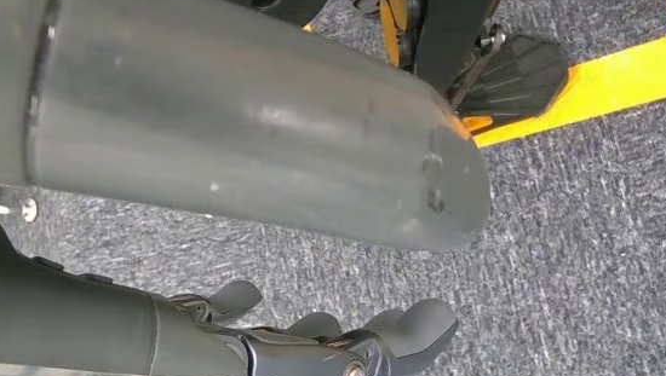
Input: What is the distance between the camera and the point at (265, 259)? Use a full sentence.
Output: The point at (265, 259) has a depth from the camera of 0.929 metres.
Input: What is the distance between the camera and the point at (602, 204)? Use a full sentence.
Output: The point at (602, 204) has a depth from the camera of 0.673 metres.
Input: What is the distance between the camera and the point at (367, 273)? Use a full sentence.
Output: The point at (367, 273) has a depth from the camera of 0.833 metres.
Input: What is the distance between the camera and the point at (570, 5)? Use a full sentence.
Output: The point at (570, 5) has a depth from the camera of 0.702 metres.
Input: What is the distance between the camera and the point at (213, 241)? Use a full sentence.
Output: The point at (213, 241) has a depth from the camera of 0.993 metres.
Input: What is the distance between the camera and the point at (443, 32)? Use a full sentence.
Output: The point at (443, 32) has a depth from the camera of 0.427 metres.
